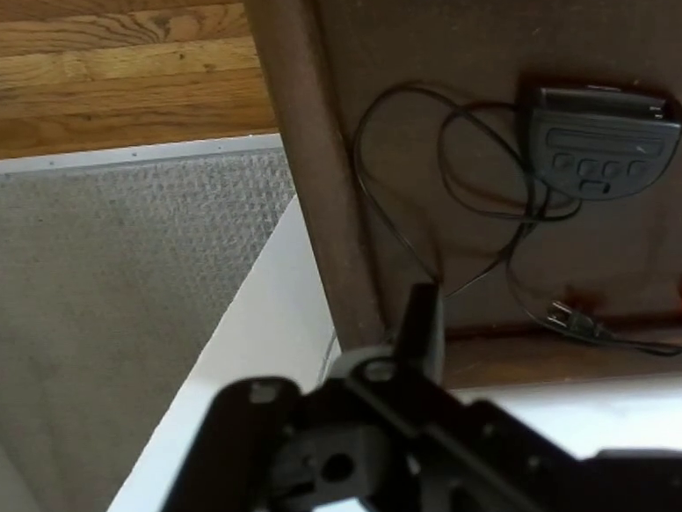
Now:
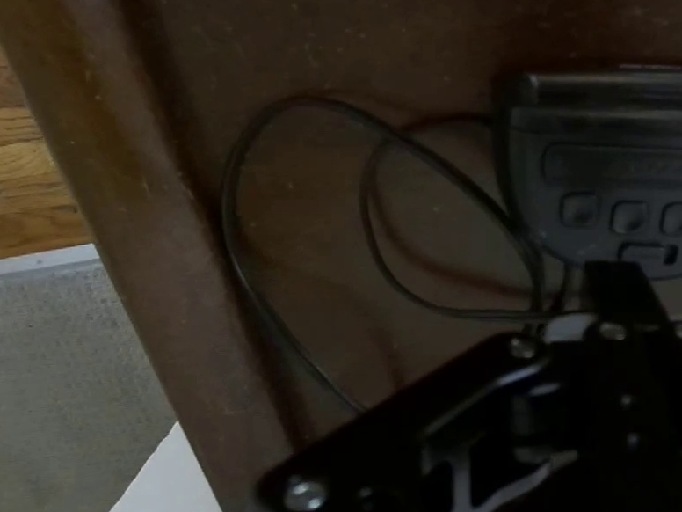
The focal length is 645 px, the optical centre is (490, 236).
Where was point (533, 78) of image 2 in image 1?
[543, 90]
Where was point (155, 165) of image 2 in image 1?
[325, 120]
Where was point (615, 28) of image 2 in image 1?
[587, 64]
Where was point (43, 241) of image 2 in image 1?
[56, 144]
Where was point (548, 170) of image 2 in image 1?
[549, 141]
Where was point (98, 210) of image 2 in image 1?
[295, 144]
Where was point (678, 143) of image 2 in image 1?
[614, 133]
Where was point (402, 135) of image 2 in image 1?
[466, 112]
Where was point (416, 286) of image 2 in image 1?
[459, 198]
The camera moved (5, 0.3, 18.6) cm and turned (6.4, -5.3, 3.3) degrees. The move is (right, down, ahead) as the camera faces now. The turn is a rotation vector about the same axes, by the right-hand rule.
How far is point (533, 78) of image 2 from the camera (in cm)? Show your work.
In image 1: (543, 90)
Lens distortion: small
Corrected for the turn = (543, 90) rotated by (-6.4, 5.3, -3.3) degrees = (596, 158)
Shift in y = 158 - 78 = 80 px
Pixels from centre = 158 - 236 = -78 px
Depth = (focal length · move down - pixels from centre · move ahead) / shift = (645 · 0.3 - (-78) · 18.6) / 80 = (193.5 - (-1450.8)) / 80 = 1644.3 / 80 = 20.6 cm
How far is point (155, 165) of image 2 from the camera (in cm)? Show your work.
In image 1: (325, 120)
Lens distortion: small
Corrected for the turn = (325, 120) rotated by (-6.4, 5.3, -3.3) degrees = (385, 202)
Shift in x = 385 - 155 = 230 px
Pixels from centre = 385 - 490 = -105 px
Depth = (focal length · move right - pixels from centre · move ahead) / shift = (645 · 5 - (-105) · 18.6) / 230 = (3225 - (-1953)) / 230 = 5178 / 230 = 22.5 cm
